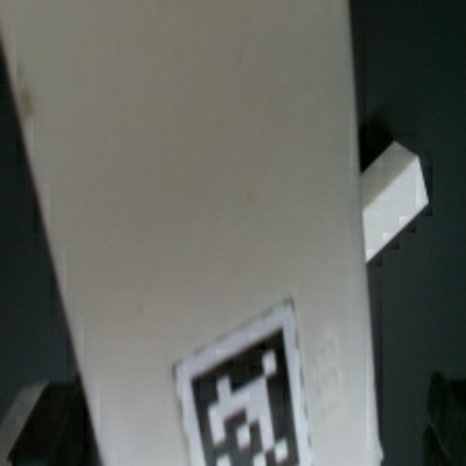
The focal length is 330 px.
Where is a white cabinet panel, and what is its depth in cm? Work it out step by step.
Position in the image: (188, 209)
Endpoints: (48, 242), (361, 221)
Apparent size = sqrt((361 - 48)^2 + (242 - 221)^2) = 314 px
Actual size ≈ 5.9 cm
Depth = focal length * actual size / apparent size = 330 * 5.9 / 314 = 6.2 cm
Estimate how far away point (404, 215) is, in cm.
21.6
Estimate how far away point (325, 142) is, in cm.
6.2
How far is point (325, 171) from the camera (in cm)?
6.3
